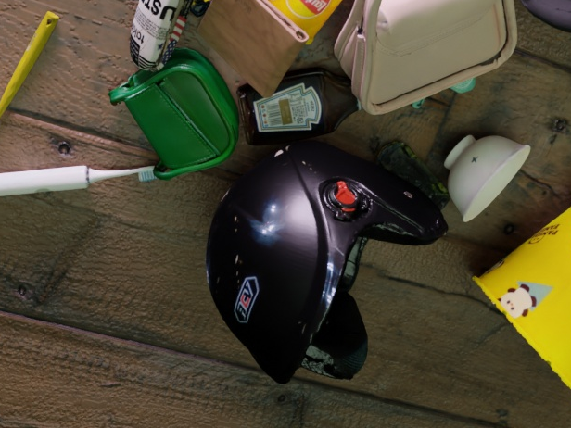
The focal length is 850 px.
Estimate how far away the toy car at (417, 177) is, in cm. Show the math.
Edges: (379, 147), (449, 198)
True span ~ 10.5 cm
Span in pixels = sqrt((449 - 379)**2 + (198 - 147)**2) = 87 px
Distance from the camera = focal length * true span / span in pixels = 850 * 10.5 / 87 = 102.6 cm
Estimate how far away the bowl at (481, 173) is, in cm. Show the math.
Edges: (528, 145), (462, 220)
True span ~ 11.9 cm
Span in pixels = sqrt((528 - 462)**2 + (220 - 145)**2) = 100 px
Distance from the camera = focal length * true span / span in pixels = 850 * 11.9 / 100 = 101.2 cm
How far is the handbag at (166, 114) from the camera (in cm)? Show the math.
Edges: (140, 70), (200, 171)
True span ~ 13.2 cm
Span in pixels = sqrt((200 - 140)**2 + (171 - 70)**2) = 117 px
Distance from the camera = focal length * true span / span in pixels = 850 * 13.2 / 117 = 95.9 cm
